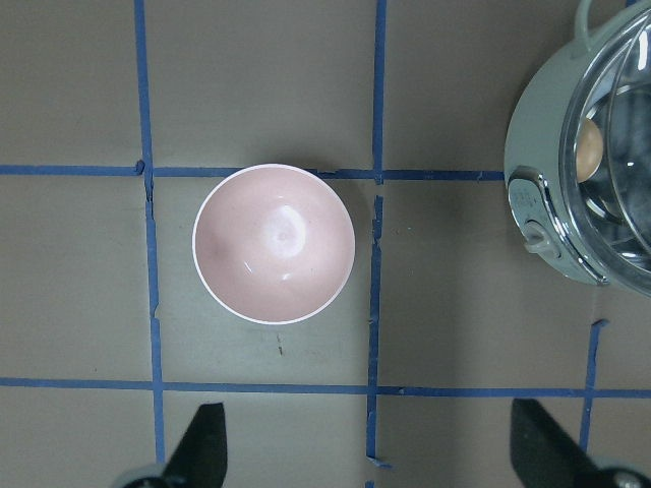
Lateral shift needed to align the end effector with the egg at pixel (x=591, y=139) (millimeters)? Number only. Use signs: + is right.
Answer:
+214
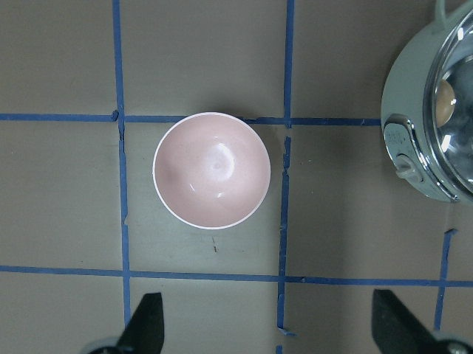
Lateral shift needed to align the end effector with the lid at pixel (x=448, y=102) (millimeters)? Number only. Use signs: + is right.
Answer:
+233
